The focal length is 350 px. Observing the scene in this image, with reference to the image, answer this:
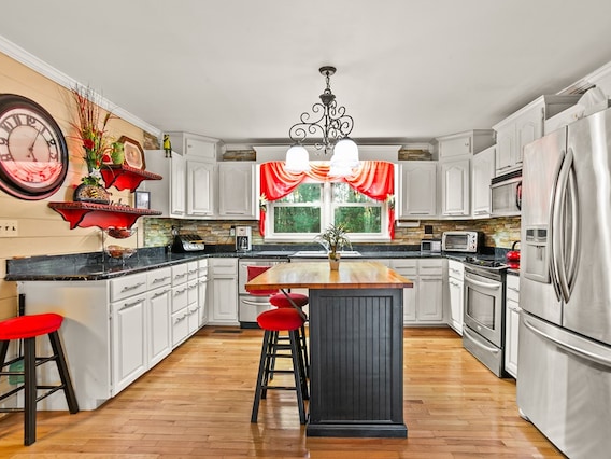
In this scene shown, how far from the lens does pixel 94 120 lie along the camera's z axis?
3.25 metres

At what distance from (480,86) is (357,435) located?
2827 millimetres

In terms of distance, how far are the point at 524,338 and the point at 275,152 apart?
357 cm

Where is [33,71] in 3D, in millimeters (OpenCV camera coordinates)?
(-1974, -1147, 2650)

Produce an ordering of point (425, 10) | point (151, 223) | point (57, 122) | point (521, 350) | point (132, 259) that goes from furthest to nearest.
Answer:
point (151, 223) > point (132, 259) > point (57, 122) > point (521, 350) > point (425, 10)

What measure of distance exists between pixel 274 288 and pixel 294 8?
1.54 meters

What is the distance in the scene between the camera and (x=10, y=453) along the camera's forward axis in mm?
2067

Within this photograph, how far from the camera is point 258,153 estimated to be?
4.79 metres

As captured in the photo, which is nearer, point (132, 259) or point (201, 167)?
point (132, 259)

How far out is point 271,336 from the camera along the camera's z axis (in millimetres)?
2586

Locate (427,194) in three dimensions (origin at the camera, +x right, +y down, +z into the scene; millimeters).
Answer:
(1630, -465, 4657)

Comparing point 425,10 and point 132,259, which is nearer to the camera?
point 425,10

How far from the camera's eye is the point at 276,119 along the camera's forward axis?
12.7 feet

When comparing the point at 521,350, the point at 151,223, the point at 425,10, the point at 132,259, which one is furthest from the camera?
the point at 151,223

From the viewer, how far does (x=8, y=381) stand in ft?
7.93

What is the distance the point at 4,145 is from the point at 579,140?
3.42 m

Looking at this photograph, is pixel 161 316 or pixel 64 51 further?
pixel 161 316

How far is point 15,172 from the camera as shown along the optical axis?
8.12 ft

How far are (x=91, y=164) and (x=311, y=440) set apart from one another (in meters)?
2.77

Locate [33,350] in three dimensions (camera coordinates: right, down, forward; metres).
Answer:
(-1.66, 0.74, 2.23)

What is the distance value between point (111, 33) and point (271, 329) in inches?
82.6

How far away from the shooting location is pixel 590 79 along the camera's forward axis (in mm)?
2649

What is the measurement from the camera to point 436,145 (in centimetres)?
475
